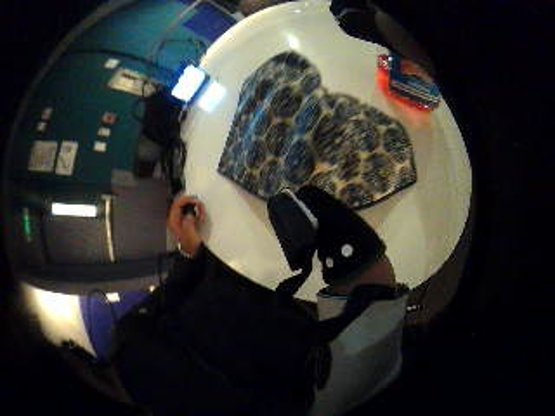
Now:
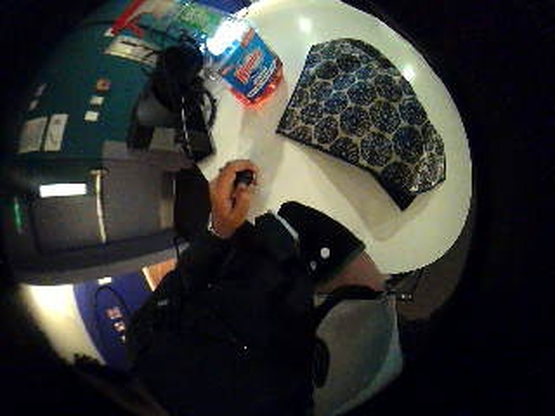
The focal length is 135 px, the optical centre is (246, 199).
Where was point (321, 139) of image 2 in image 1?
[239, 175]
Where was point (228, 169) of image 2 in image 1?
[176, 202]
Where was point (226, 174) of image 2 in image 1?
[174, 206]
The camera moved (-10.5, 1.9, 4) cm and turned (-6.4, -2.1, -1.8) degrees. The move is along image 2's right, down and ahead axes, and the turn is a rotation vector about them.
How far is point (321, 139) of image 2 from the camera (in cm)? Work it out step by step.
In image 1: (239, 175)
Lens distortion: too large to triangulate
Depth by eye ≈ 16.9 cm
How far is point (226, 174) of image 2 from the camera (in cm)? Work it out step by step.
In image 1: (174, 206)
Lens distortion: too large to triangulate
Depth by eye ≈ 21.8 cm
